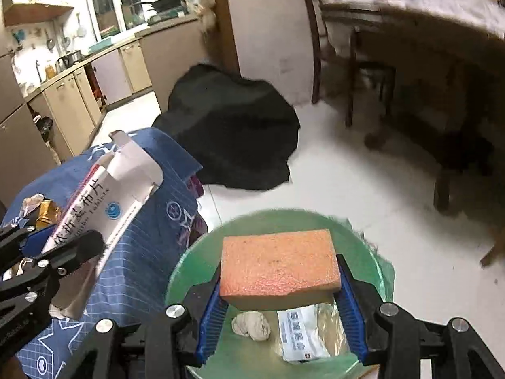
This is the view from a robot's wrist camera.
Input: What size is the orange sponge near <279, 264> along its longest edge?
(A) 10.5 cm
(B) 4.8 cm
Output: (B)
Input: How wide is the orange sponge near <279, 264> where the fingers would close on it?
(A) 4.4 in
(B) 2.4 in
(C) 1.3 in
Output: (C)
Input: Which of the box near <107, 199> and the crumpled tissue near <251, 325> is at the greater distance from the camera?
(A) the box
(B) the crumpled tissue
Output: (B)
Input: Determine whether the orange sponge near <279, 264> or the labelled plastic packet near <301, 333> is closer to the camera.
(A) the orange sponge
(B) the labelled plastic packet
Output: (A)
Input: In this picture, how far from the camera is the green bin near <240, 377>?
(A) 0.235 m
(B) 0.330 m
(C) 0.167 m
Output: (A)
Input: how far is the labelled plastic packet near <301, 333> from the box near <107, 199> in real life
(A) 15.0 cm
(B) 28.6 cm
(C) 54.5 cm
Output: (B)
